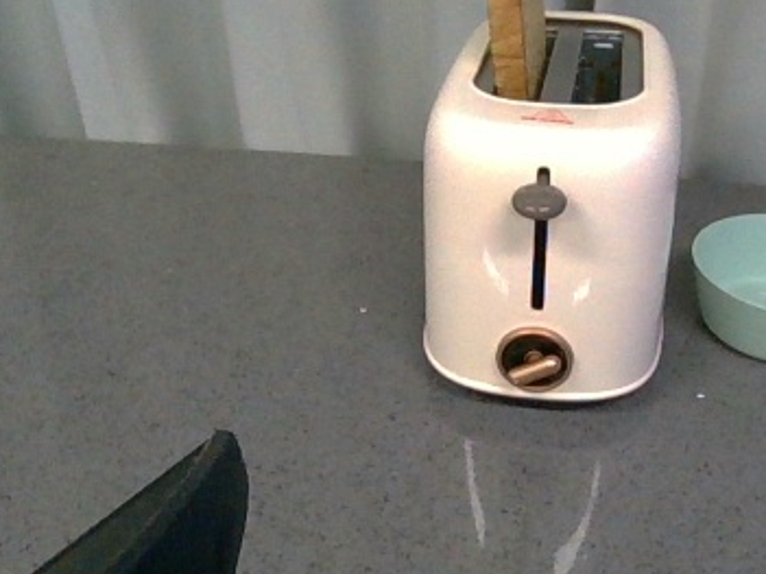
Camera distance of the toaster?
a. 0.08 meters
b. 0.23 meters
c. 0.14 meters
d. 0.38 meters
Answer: d. 0.38 meters
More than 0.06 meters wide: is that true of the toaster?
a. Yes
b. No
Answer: a. Yes
